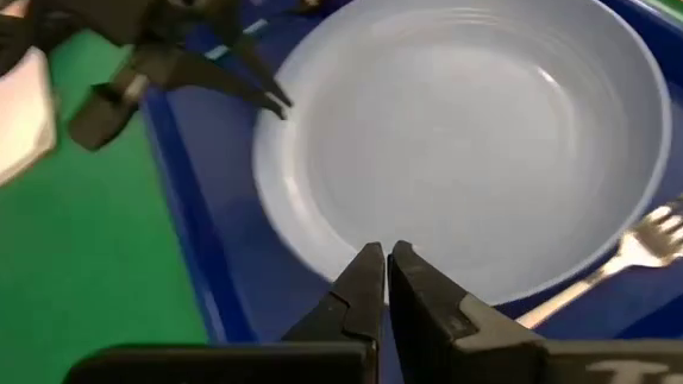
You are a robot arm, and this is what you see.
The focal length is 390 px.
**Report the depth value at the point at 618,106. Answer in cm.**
22.2 cm

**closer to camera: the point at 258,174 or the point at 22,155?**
the point at 258,174

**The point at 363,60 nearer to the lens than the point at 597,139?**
no

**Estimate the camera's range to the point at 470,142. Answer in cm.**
25.9 cm

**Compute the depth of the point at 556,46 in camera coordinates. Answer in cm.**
25.2 cm

